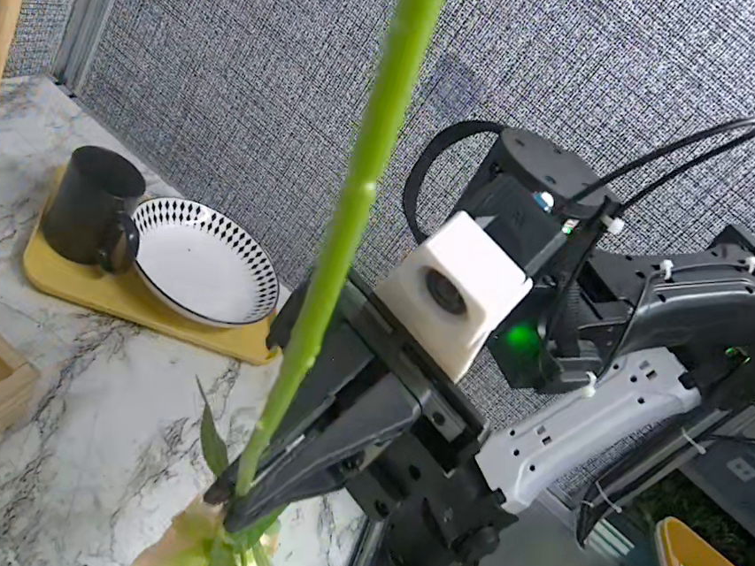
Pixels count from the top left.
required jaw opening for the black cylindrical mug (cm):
9
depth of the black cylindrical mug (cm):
62
